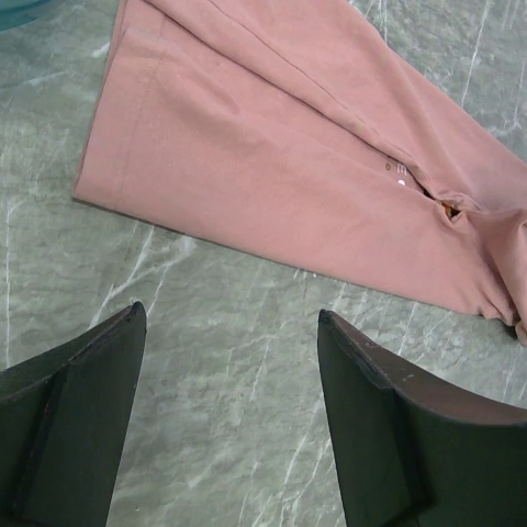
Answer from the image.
Query: How far forward until the jaws are level with the pink cloth at (262,126) in millimeters? Number only.
Result: 210
Query: Is the pink cloth at (262,126) on the left or right of the gripper as seen in the photo?
Result: right
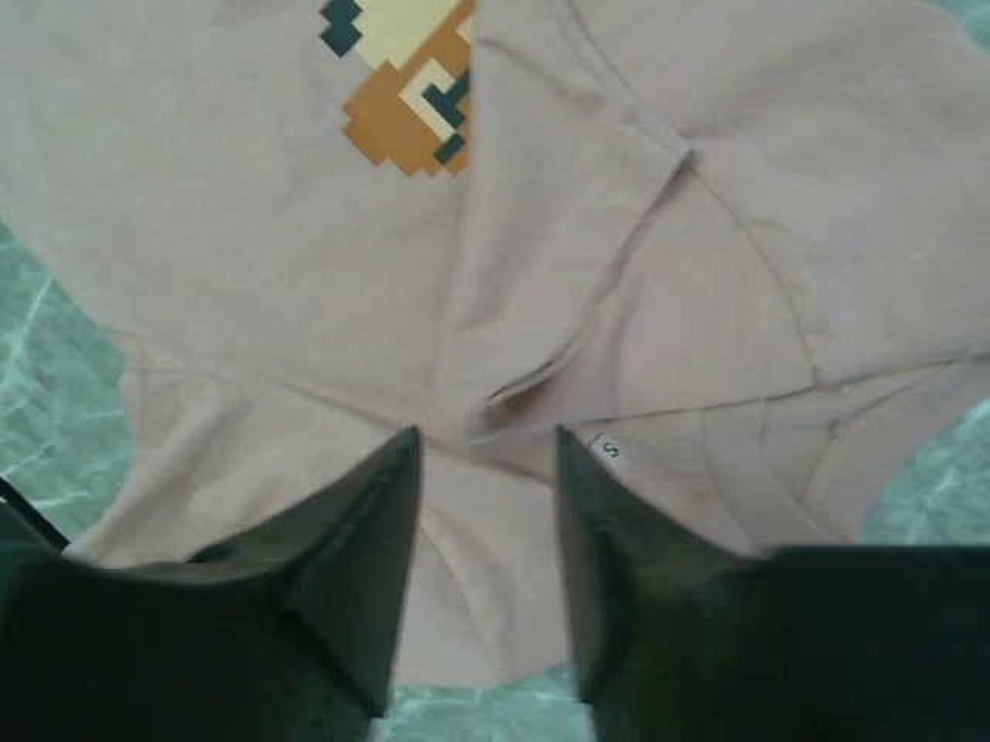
Query: How far forward until the jaws are level with the cloth at (703,254) in millimeters? Number only.
Result: 109
Query: Is the cloth at (703,254) on the left or right of the gripper as seen in the photo?
Result: right
